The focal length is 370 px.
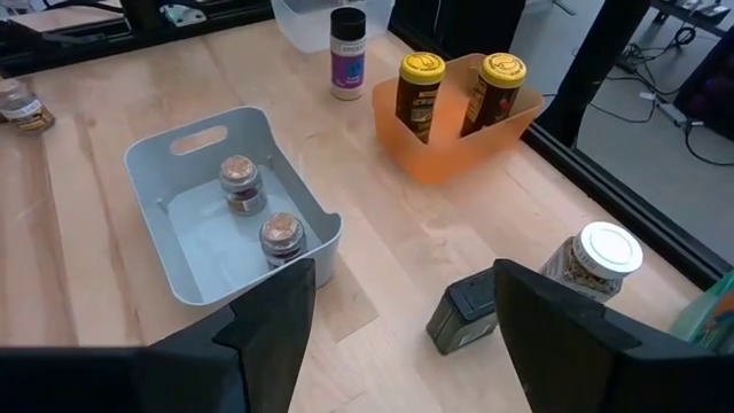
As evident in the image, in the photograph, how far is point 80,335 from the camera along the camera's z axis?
31.5 centimetres

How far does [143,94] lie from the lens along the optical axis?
513mm

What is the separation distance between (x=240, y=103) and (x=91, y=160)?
0.191 m

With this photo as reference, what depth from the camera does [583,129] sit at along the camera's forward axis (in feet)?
6.089

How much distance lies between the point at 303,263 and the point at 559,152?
455mm

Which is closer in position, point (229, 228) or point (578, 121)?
point (229, 228)

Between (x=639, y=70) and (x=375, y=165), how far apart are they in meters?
2.525

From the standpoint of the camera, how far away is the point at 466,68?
50.9 centimetres

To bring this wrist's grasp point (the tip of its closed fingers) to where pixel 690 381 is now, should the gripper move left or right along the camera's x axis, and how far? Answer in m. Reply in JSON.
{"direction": "right", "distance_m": 0.031}

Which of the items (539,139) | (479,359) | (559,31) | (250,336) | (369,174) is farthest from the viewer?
(559,31)

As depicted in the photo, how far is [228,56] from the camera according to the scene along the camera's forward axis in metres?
0.582

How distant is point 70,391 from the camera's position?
3.7cm

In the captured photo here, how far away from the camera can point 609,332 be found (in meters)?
0.064

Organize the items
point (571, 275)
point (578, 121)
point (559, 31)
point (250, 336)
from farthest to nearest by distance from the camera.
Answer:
point (559, 31)
point (578, 121)
point (571, 275)
point (250, 336)

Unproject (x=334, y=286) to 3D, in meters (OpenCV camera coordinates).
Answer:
(-0.034, 0.075, 0.358)

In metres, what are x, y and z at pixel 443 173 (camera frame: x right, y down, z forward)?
(0.087, -0.040, 0.434)

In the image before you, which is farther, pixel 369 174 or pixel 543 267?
pixel 369 174

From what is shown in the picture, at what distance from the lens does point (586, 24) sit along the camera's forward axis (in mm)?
2552

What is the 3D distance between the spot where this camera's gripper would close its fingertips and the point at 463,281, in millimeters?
182

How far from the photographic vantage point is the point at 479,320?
10.68 inches

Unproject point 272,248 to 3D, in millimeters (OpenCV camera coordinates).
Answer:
(-83, 34, 318)

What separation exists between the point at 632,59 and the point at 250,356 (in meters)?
2.954

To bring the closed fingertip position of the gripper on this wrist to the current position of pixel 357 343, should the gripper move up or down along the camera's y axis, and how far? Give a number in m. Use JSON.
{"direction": "down", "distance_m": 0.100}

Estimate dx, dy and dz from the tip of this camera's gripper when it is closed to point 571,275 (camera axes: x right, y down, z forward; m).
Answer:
(0.148, 0.035, 0.180)

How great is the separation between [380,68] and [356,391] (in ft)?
1.534

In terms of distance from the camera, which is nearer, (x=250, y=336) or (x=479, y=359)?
(x=250, y=336)

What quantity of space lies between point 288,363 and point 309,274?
0.022 m
